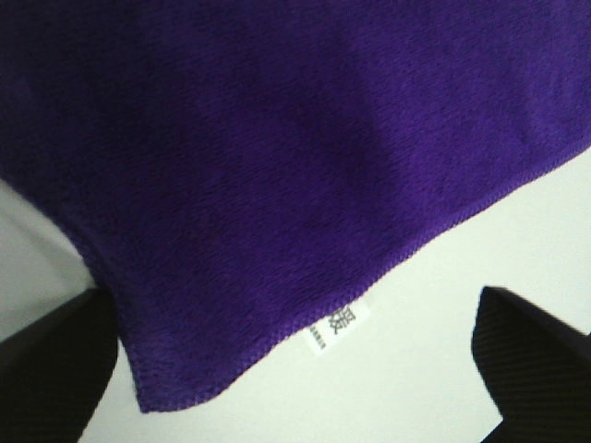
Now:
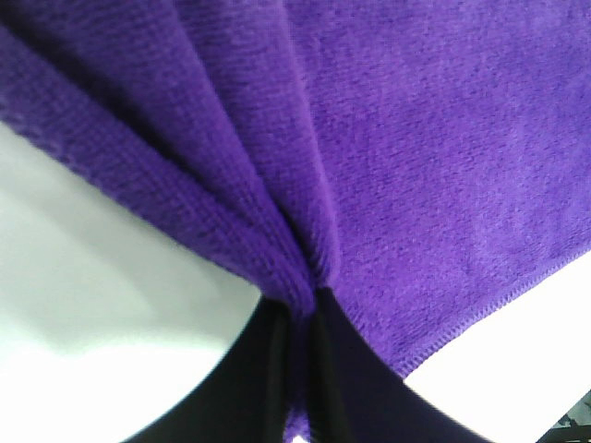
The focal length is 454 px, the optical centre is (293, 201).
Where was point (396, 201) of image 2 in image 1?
[457, 71]
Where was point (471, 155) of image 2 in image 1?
[520, 23]
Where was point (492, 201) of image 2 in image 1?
[544, 67]
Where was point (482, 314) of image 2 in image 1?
[542, 175]
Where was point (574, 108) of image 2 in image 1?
out of view
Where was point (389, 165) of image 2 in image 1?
[448, 37]
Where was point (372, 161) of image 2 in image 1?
[433, 35]
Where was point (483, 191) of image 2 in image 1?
[534, 58]
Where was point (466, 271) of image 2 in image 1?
[525, 135]
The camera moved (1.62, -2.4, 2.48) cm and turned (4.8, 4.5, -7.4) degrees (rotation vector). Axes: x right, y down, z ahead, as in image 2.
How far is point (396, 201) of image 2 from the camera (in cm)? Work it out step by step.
In image 1: (457, 71)
Lens distortion: small
Without the rotation = (457, 71) rotated by (-4.8, -4.5, 7.4) degrees = (427, 133)
Disparity in y = 133 − 201 = -68 px
Pixels from centre = 133 − 201 = -68 px
Depth = (focal length × move down − pixels from centre × move ahead) ÷ disparity = (454 × (-2.4) − (-68) × 2.48) ÷ (-68) = (-1089.6 − (-168.64)) ÷ (-68) = -920.96 ÷ (-68) = 13.5 cm
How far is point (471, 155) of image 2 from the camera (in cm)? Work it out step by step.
In image 1: (520, 23)
Lens distortion: small
Without the rotation = (520, 23) rotated by (-4.8, -4.5, 7.4) degrees = (489, 97)
Disparity in y = 97 − 155 = -58 px
Pixels from centre = 97 − 201 = -104 px
Depth = (focal length × move down − pixels from centre × move ahead) ÷ disparity = (454 × (-2.4) − (-104) × 2.48) ÷ (-58) = (-1089.6 − (-257.92)) ÷ (-58) = -831.68 ÷ (-58) = 14.3 cm
